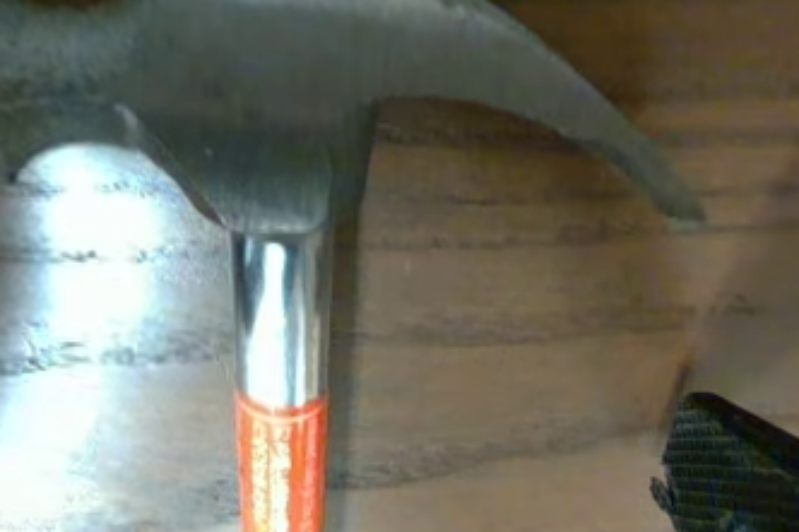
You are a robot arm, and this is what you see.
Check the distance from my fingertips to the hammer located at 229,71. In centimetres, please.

5.4 centimetres

